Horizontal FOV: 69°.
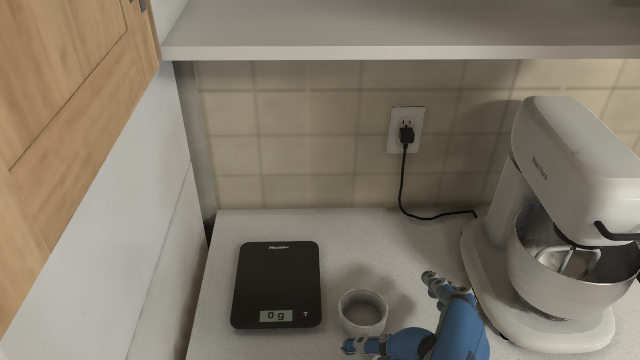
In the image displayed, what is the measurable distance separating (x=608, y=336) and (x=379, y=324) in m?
0.406

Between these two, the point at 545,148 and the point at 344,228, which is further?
the point at 344,228

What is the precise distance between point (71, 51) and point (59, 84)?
0.110 ft

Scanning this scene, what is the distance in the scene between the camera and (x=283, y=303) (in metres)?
0.887

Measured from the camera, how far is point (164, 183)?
805mm

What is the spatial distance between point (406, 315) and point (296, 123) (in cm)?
44.6

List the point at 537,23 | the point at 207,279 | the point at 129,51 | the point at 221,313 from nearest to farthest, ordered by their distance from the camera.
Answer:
the point at 129,51
the point at 537,23
the point at 221,313
the point at 207,279

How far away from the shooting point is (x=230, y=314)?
88.7 cm

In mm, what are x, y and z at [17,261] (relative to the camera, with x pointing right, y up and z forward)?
(-180, -49, 278)

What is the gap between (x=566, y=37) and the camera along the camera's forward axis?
1.975 feet

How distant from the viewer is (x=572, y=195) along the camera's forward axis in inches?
27.34

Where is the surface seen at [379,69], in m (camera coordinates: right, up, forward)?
(0.117, 0.218, 0.919)

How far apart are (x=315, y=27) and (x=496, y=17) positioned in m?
0.261

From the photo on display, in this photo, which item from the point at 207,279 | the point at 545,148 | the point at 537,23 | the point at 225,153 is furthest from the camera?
the point at 225,153

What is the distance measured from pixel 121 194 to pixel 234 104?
391mm

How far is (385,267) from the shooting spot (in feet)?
3.233

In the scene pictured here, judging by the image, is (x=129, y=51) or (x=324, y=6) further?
(x=324, y=6)

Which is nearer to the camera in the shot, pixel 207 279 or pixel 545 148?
pixel 545 148

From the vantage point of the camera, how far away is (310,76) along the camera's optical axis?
0.923 m

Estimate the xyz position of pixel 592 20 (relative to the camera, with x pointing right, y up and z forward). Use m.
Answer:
(0.384, 0.225, 0.656)

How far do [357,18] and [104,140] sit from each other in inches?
15.58

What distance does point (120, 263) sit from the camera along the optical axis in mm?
609

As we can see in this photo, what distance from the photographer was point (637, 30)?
62.5cm
